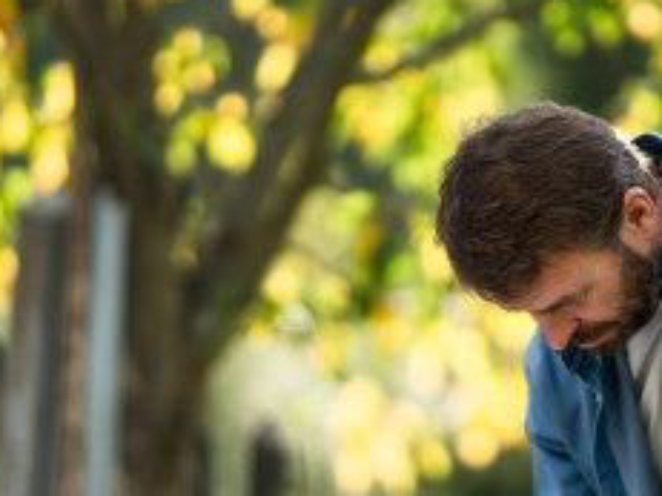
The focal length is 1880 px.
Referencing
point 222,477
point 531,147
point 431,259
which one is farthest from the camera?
point 222,477

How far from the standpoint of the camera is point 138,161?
4.67m

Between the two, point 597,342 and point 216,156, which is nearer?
point 597,342

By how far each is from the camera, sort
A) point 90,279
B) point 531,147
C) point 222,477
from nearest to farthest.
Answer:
point 531,147 < point 90,279 < point 222,477

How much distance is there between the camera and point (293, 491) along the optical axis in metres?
7.06

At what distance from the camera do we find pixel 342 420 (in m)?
5.57

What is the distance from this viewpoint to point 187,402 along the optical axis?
469 centimetres

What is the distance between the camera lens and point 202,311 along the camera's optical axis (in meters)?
4.80

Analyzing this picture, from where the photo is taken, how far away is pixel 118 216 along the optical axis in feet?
14.8

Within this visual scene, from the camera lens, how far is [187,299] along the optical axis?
4.82 metres

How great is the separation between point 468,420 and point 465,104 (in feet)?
3.40

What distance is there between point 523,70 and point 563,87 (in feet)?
0.90

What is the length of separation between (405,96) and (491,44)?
496 mm

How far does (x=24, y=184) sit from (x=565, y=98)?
4.43 meters

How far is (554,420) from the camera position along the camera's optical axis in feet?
7.30

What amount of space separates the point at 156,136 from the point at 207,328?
511mm

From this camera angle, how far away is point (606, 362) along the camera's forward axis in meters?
2.11

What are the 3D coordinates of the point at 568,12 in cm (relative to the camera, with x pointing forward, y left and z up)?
(499, -63, 62)

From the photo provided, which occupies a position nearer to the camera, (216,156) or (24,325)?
(24,325)

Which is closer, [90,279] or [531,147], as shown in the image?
[531,147]

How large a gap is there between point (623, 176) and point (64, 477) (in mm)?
2447

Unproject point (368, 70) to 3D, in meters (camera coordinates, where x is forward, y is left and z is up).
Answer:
(5.19, -0.10, 0.48)

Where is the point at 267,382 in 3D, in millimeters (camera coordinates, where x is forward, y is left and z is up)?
(14011, 464, -997)
